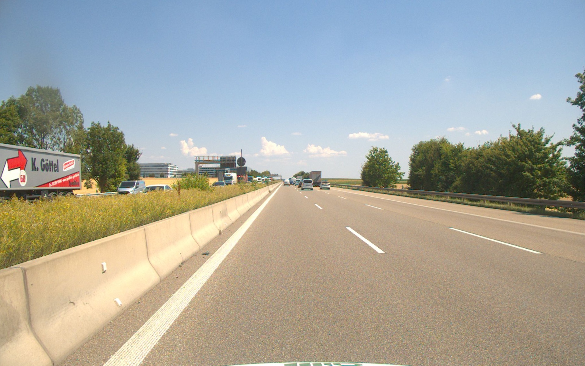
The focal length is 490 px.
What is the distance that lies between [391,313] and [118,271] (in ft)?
11.1

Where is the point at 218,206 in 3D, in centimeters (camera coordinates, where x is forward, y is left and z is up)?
(1559, 251, -79)

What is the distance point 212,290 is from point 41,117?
46038mm

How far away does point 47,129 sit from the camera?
1873 inches

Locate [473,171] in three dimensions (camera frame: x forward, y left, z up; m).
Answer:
(42.21, -15.16, 0.67)

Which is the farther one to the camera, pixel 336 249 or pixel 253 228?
pixel 253 228

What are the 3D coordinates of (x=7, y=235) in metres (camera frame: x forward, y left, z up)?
(4.55, 2.68, -0.49)

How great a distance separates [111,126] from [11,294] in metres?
70.4

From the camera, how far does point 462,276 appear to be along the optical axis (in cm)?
825

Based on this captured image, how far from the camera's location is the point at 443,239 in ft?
44.4

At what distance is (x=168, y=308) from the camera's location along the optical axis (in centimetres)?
598

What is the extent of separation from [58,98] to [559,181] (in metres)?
46.8

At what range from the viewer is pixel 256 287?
23.8 ft

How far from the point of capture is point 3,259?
4034 millimetres

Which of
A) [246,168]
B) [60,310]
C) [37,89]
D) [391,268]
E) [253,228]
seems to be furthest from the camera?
[37,89]

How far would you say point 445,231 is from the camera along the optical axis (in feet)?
52.0

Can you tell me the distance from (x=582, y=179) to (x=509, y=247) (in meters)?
17.8

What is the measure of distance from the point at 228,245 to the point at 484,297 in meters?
6.78

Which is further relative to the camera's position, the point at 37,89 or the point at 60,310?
the point at 37,89

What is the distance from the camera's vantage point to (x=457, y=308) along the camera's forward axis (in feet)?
20.2

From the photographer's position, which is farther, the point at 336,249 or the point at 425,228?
the point at 425,228

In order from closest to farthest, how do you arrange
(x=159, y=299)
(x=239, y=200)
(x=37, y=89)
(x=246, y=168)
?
(x=159, y=299), (x=239, y=200), (x=246, y=168), (x=37, y=89)

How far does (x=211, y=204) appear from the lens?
15369 millimetres
